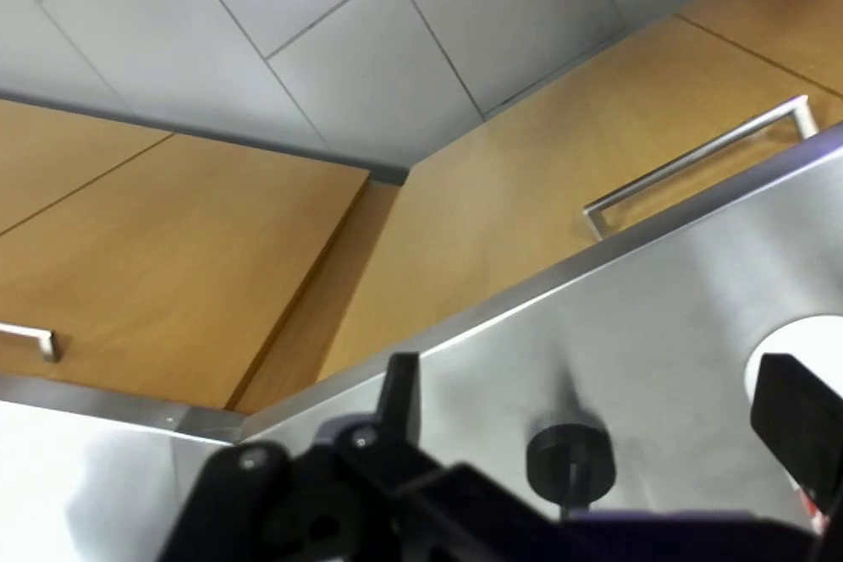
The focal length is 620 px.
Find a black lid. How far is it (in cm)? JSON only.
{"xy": [555, 460], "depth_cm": 46.5}
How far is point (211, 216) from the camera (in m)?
0.91
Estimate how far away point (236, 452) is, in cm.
10.6
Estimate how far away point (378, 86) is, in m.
1.28
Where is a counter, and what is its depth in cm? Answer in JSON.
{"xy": [670, 365], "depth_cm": 44.1}
